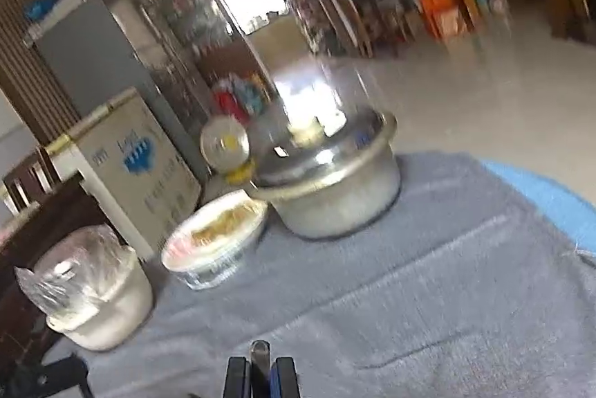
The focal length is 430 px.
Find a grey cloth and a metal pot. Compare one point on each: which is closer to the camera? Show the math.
Grey cloth: at (456, 336), depth ≈ 33.2 cm
Metal pot: at (337, 180), depth ≈ 47.3 cm
Compare the depths: 33.2 < 47.3
Closer to the camera: grey cloth
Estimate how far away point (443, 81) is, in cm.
249.5
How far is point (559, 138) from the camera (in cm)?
141.5
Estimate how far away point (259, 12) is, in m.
4.242
